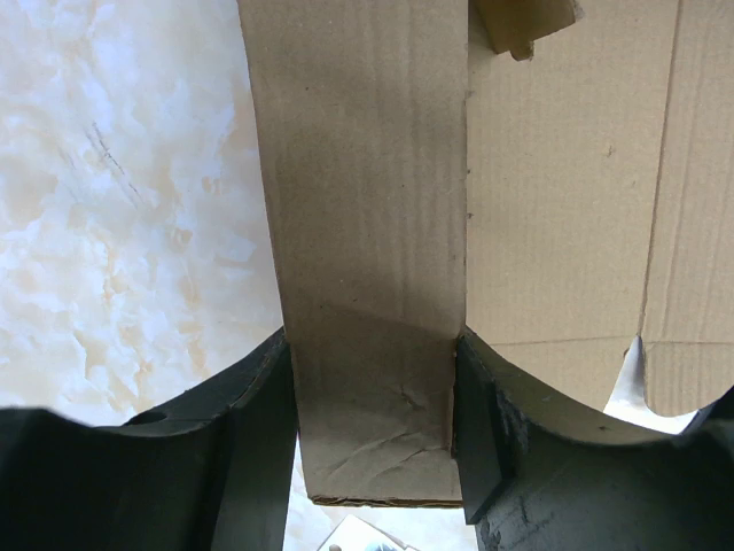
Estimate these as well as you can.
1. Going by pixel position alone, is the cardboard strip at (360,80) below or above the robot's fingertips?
above
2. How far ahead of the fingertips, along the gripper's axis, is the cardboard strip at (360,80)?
16 millimeters
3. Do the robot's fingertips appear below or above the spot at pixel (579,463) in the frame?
above
